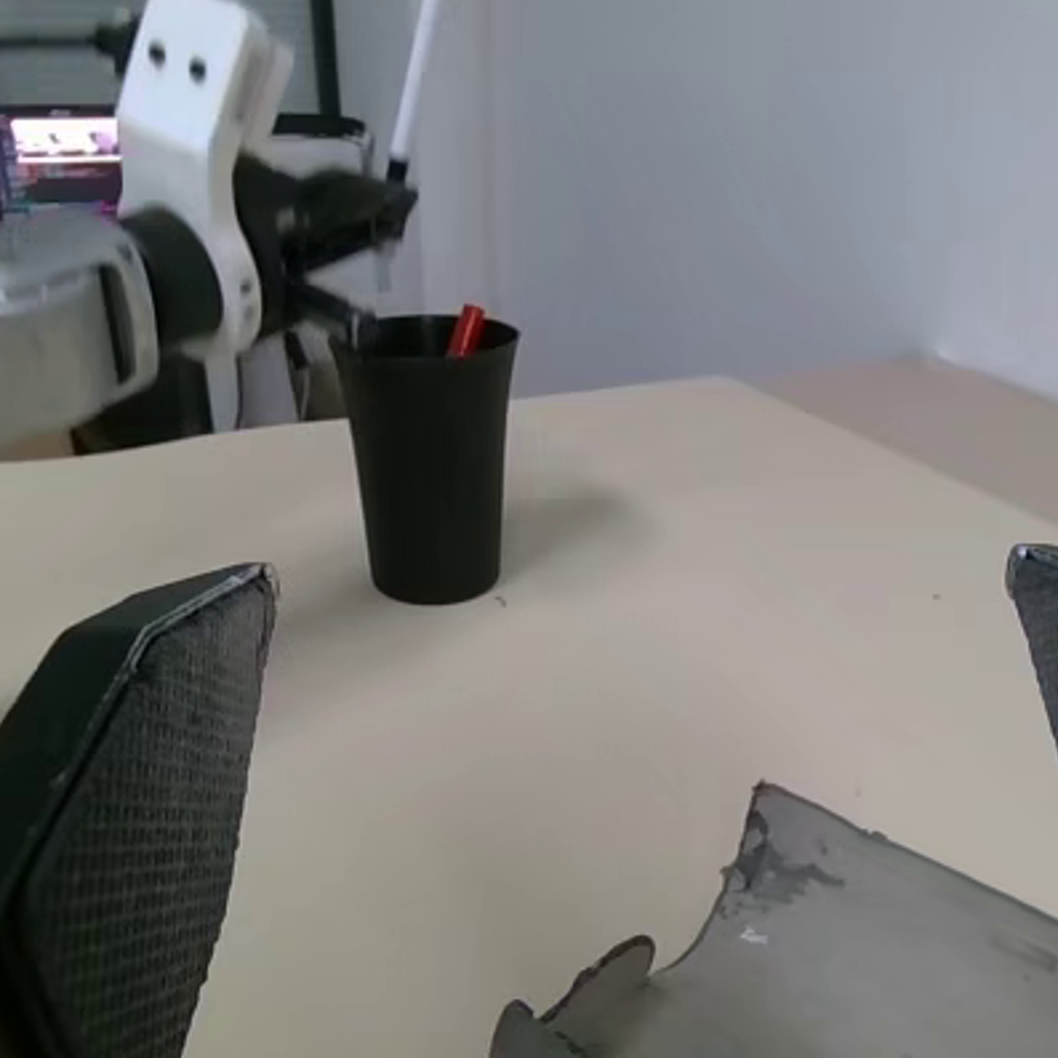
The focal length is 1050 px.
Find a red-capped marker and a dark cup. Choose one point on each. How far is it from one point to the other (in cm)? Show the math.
Red-capped marker: pixel (465, 331), depth ≈ 46.7 cm
Dark cup: pixel (438, 454), depth ≈ 42.8 cm
Offset in the image plane ≈ 5.8 cm
Depth offset = 46.7 − 42.8 = 3.9 cm
Distance = √(offset in the image plane² + depth offset²) = √(5.8² + 3.9²) = 7.0 cm
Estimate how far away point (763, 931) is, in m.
0.28
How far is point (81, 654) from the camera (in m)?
0.07
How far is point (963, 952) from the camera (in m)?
0.25
